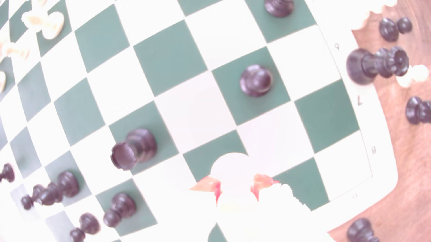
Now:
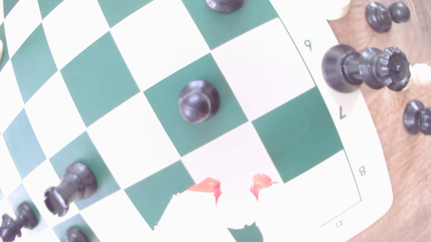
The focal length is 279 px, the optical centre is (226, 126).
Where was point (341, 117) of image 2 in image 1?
[359, 104]
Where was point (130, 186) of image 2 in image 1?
[189, 151]
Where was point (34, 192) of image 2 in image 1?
[83, 159]
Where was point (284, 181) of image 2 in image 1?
[315, 152]
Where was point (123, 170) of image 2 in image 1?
[185, 136]
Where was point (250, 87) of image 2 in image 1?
[294, 75]
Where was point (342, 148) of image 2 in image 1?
[358, 129]
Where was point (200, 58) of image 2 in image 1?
[258, 49]
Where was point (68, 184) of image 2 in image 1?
[135, 142]
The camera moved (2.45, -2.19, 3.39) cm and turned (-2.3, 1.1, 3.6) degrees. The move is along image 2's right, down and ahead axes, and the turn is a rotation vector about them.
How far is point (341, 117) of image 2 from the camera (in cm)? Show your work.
Match in image 1: (359, 104)
Lens distortion: too large to triangulate
Depth ≈ 13.1 cm
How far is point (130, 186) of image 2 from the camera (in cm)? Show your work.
Match in image 1: (189, 151)
Lens distortion: too large to triangulate
Depth ≈ 13.3 cm
